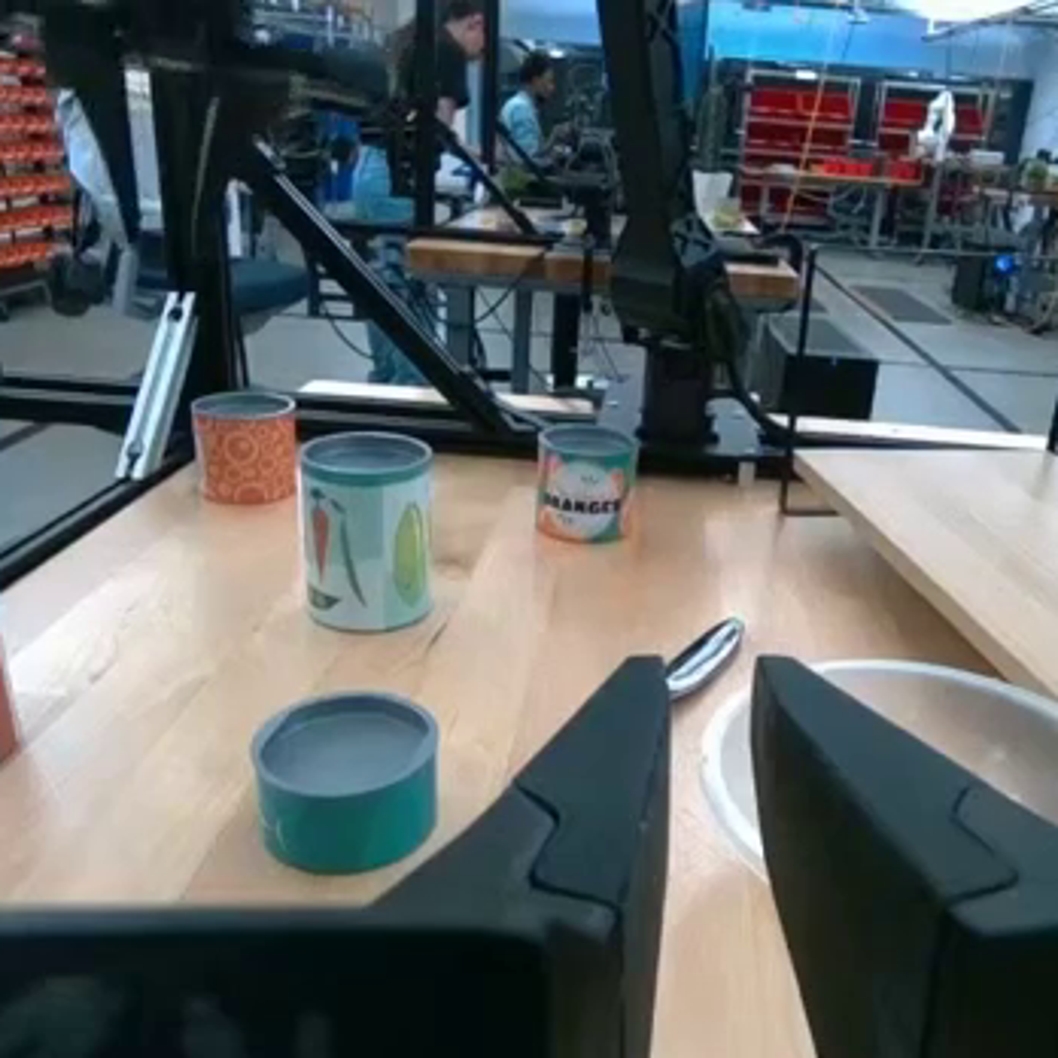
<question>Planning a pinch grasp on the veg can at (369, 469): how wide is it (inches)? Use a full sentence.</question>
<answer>A grasp on the veg can at (369, 469) requires a jaw opening of about 2.3 inches.</answer>
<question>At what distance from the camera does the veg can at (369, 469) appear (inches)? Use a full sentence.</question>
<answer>From the lens, the veg can at (369, 469) is about 18.3 inches away.</answer>
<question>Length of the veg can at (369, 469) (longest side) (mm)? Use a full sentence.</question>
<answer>The longest visible dimension of the veg can at (369, 469) is 105 millimeters.</answer>
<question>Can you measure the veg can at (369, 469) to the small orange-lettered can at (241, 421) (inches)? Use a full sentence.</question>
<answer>From the veg can at (369, 469) to the small orange-lettered can at (241, 421) it is 8.2 inches.</answer>
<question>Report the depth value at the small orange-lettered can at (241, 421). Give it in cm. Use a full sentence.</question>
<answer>From the viewpoint of this photo, the small orange-lettered can at (241, 421) is 62.6 centimeters away.</answer>
